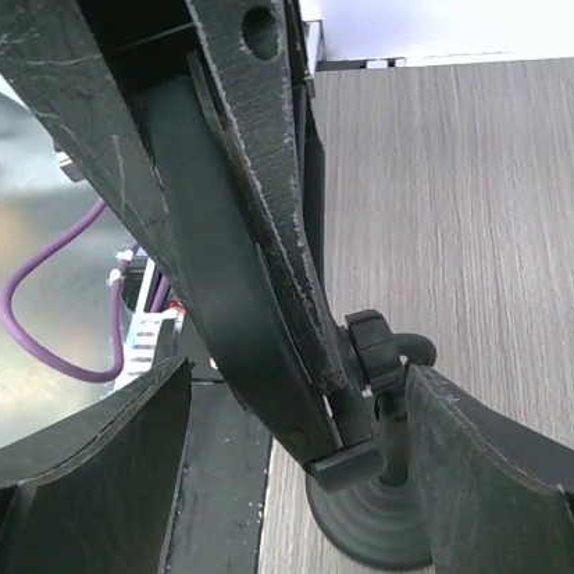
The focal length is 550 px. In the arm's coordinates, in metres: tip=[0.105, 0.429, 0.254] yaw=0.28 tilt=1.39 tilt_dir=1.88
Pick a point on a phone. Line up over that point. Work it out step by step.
Phone: pixel (214, 275)
Spot straight below the gripper: (296, 376)
Offset right in the image ≈ -0.006 m
Offset up in the image ≈ -0.004 m
Image right, in the arm's axes = (cos(yaw), sin(yaw)) = (cos(0.28), sin(0.28)) = (0.961, 0.276)
Image up, in the arm's axes = (-sin(yaw), cos(yaw)) = (-0.276, 0.961)
Move = offset right * image right + offset up * image up = -0.006 * (0.961, 0.276) + (-0.004) * (-0.276, 0.961) = (-0.005, -0.005) m
New position = tip + move = (0.105, 0.429) + (-0.005, -0.005) = (0.100, 0.424) m
Distance to move = sqrt((-0.005)^2 + (-0.005)^2) = 0.007 m
Lined up to begin with (within 0.02 m)? 0.007 < 0.02, so yes
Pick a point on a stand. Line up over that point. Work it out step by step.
Stand: pixel (378, 526)
Spot straight below the gripper: (296, 376)
Offset right in the image ≈ 0.021 m
Offset up in the image ≈ -0.007 m
Image right, in the arm's axes = (cos(yaw), sin(yaw)) = (cos(0.28), sin(0.28)) = (0.961, 0.276)
Image up, in the arm's axes = (-sin(yaw), cos(yaw)) = (-0.276, 0.961)
Move = offset right * image right + offset up * image up = 0.021 * (0.961, 0.276) + (-0.007) * (-0.276, 0.961) = (0.022, -0.001) m
New position = tip + move = (0.105, 0.429) + (0.022, -0.001) = (0.127, 0.428) m
Distance to move = sqrt(0.022^2 + (-0.001)^2) = 0.022 m
Lined up to begin with (within 0.02 m)? 0.022 >= 0.02, so no
